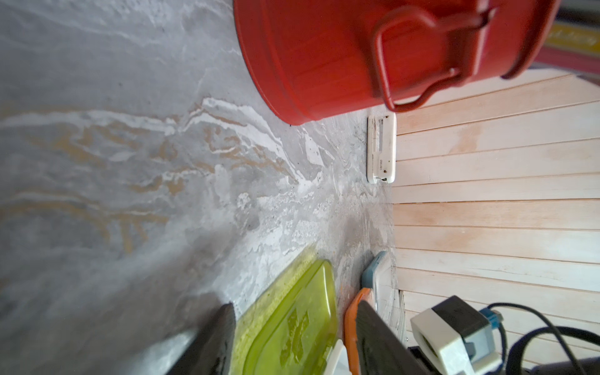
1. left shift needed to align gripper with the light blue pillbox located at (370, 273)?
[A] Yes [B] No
[B] No
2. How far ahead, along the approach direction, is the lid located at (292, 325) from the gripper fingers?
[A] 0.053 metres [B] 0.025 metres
[B] 0.025 metres
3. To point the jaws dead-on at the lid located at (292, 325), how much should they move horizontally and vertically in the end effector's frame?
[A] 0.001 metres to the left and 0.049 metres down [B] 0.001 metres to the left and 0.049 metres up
[A] 0.001 metres to the left and 0.049 metres down
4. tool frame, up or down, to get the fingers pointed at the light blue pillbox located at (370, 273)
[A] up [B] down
[B] down
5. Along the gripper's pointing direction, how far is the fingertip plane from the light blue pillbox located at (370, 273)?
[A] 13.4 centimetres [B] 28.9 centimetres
[A] 13.4 centimetres
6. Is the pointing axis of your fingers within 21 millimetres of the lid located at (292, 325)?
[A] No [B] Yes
[A] No
